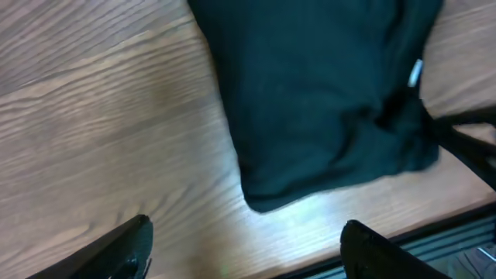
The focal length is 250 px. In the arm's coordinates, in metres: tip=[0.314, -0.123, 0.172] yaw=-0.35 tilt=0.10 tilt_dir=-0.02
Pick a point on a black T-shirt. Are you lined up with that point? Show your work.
Black T-shirt: at (311, 101)
Going straight down, the gripper lands at: (232, 107)
Error right in the image ≈ 0.073 m
Error up in the image ≈ 0.007 m
Image right, in the arm's axes = (cos(yaw), sin(yaw)) = (cos(-0.35), sin(-0.35)) = (0.939, -0.343)
Image up, in the arm's axes = (-sin(yaw), cos(yaw)) = (0.343, 0.939)
Move = error right · image right + error up · image up = 0.073 · (0.939, -0.343) + 0.007 · (0.343, 0.939) = (0.071, -0.018) m
Goal = tip + move = (0.314, -0.123) + (0.071, -0.018) = (0.385, -0.141) m
Length of the move = √(0.071² + (-0.018)²) = 0.073 m
Lined up (within 0.02 m)? 0.073 ≥ 0.02, so no
